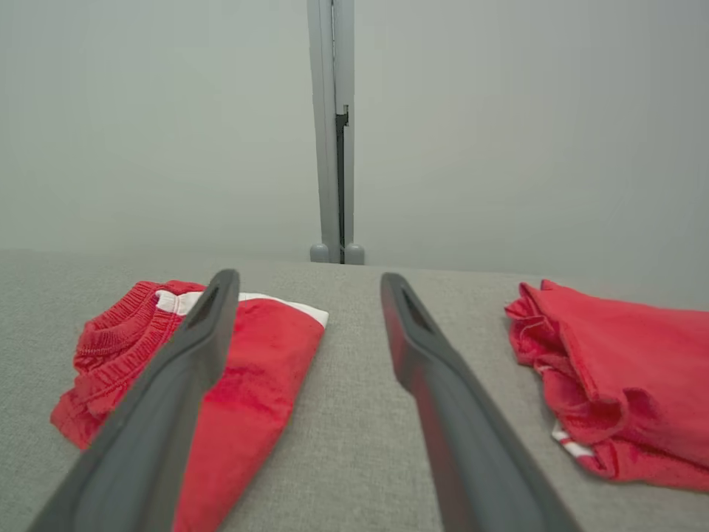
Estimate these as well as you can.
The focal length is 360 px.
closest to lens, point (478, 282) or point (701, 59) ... point (478, 282)
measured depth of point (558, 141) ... 590 mm
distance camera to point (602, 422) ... 218 mm
